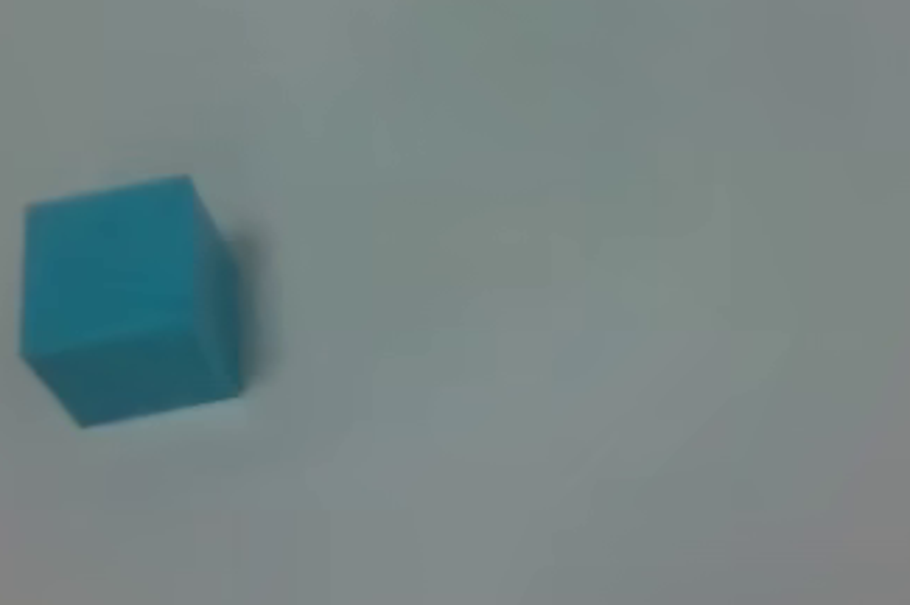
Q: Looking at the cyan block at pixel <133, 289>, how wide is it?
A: Maybe 5.5 cm.
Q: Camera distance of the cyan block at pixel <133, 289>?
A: About 39.1 cm from the camera.
